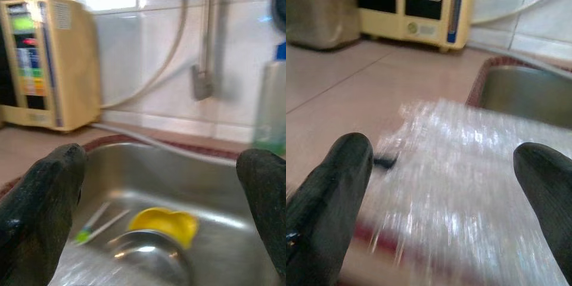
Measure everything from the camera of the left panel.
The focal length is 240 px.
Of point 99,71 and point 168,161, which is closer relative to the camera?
point 168,161

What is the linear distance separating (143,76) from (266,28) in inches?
10.56

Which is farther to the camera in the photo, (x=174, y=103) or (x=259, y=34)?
(x=174, y=103)

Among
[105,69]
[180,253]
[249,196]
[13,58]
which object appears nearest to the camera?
[249,196]

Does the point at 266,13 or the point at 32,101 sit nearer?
the point at 266,13

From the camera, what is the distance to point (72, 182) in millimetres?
81

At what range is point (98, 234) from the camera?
48.2 centimetres

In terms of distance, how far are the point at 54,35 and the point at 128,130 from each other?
0.27 m

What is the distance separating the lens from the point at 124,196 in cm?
56.4

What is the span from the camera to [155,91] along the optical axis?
579 millimetres

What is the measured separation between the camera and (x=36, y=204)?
0.195ft

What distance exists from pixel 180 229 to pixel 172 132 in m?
0.24

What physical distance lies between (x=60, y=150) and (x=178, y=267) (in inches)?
13.83

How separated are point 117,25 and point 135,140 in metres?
0.28

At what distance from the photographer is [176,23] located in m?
0.51

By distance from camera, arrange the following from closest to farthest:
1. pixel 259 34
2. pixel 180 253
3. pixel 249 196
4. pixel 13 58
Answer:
pixel 249 196, pixel 180 253, pixel 259 34, pixel 13 58

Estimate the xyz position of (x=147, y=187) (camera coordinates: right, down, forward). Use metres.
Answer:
(0.009, 0.104, 0.558)

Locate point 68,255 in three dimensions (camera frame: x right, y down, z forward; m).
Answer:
(-0.060, 0.091, 0.192)

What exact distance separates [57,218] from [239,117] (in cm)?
50.8

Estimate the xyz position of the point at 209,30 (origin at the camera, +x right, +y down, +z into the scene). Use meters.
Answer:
(0.129, -0.217, 0.461)

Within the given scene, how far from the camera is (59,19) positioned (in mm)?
462

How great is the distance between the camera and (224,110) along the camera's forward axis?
52.4cm

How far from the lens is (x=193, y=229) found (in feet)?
1.39
